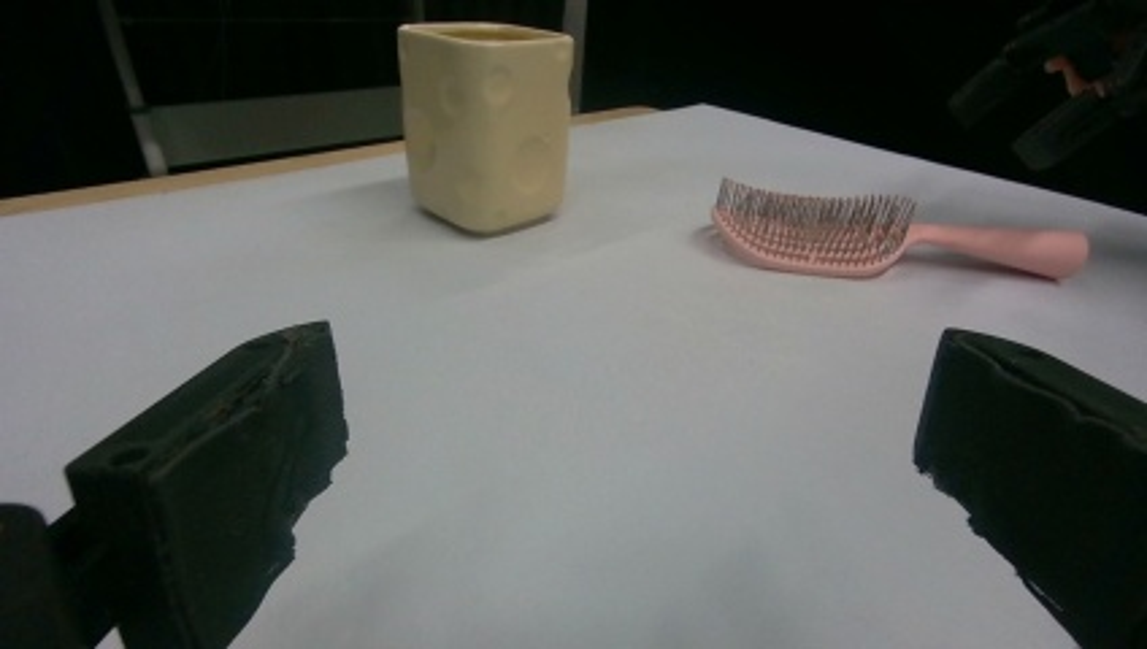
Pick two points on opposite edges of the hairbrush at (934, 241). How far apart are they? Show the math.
Physical size ≈ 22.4 cm
Edge pixels: (714, 221), (1086, 256)
Apparent size = √((1086 - 714)² + (256 - 221)²) = 374 px
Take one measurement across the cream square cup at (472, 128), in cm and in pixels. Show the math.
Physical size ≈ 9.8 cm
Edge pixels: (404, 128), (566, 128)
Apparent size = 566 - 404 = 162 px
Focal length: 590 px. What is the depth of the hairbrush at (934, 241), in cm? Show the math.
Depth = focal length × physical size / apparent size = 590 × 22.4 / 374 = 35.3 cm
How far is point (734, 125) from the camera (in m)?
0.661
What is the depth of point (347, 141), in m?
1.784
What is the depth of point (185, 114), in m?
1.471
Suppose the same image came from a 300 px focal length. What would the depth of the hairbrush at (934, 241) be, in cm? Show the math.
Depth = focal length × physical size / apparent size = 300 × 22.4 / 374 = 18.0 cm
